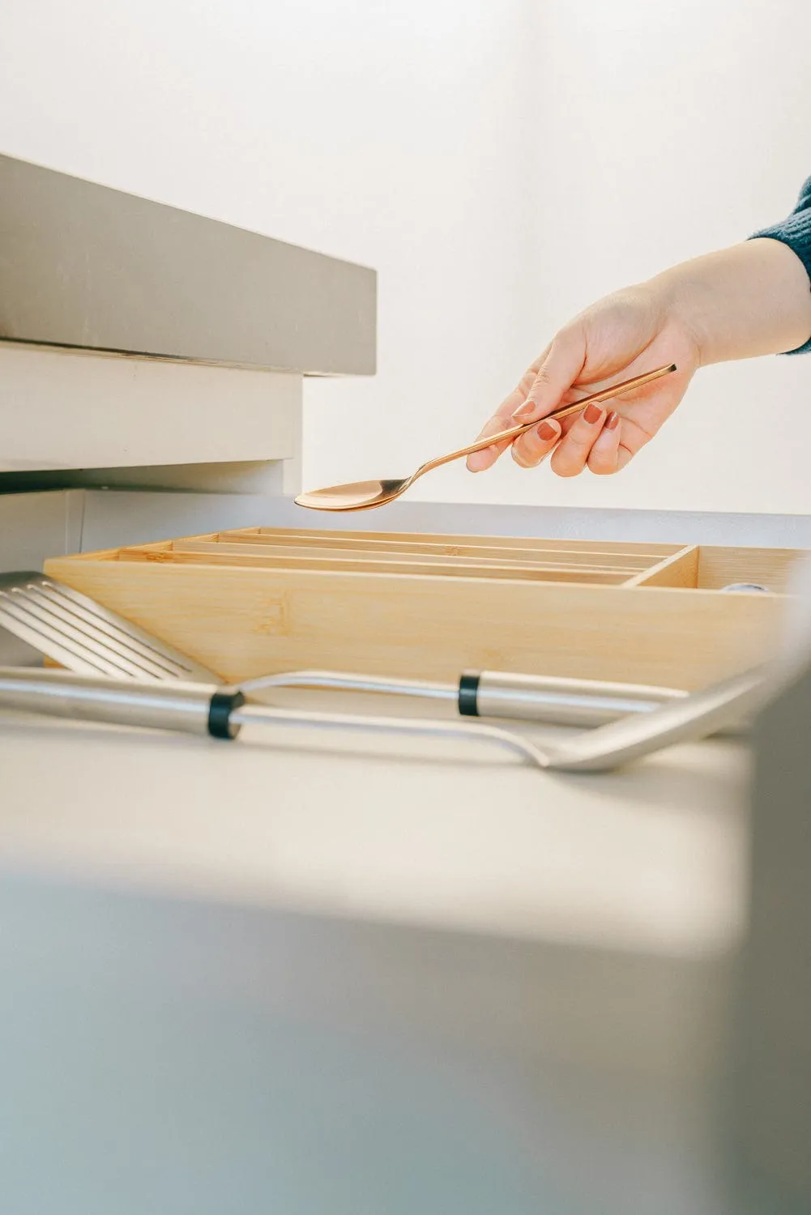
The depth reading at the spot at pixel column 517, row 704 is 25.0 in.
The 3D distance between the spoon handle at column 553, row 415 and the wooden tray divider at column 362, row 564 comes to 6.8 in.
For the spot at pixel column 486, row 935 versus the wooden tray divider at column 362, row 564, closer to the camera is the spot at pixel column 486, row 935.
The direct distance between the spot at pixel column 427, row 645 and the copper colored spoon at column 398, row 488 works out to 5.6 in.
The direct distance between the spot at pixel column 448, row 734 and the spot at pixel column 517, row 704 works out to 1.9 in.
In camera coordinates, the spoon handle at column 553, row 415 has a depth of 35.6 in.
